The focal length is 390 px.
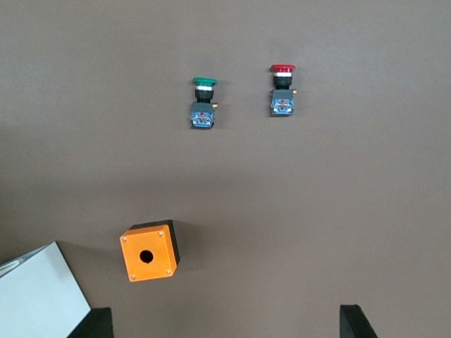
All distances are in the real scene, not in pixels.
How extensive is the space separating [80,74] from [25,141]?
15.1 centimetres

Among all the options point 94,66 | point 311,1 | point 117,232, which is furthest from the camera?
point 117,232

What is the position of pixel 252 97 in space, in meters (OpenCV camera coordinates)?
(0.044, -0.116, 0.629)

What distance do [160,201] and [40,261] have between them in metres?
0.21

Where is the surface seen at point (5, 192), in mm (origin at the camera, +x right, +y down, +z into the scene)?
(-381, 41, 691)

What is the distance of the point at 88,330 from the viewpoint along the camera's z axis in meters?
0.13

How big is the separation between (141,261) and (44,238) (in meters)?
0.20

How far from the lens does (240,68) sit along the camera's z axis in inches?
24.52

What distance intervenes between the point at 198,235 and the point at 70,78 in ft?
1.11

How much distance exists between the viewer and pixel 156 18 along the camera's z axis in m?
0.62

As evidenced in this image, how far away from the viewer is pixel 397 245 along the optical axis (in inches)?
25.38

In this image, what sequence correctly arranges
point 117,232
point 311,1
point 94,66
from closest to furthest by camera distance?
point 311,1, point 94,66, point 117,232

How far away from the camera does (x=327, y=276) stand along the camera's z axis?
2.180ft

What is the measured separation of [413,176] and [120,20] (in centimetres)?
54.3

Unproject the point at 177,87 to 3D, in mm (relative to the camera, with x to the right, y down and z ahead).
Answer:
(-79, -134, 637)

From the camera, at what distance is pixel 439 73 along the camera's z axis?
23.41 inches

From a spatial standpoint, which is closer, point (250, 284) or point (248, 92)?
point (248, 92)

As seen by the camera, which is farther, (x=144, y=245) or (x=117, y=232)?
(x=117, y=232)

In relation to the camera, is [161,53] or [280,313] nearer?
[161,53]

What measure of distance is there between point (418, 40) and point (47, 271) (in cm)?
69.9

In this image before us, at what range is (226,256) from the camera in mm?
675

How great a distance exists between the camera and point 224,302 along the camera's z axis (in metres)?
0.69

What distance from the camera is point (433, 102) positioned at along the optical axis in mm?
603
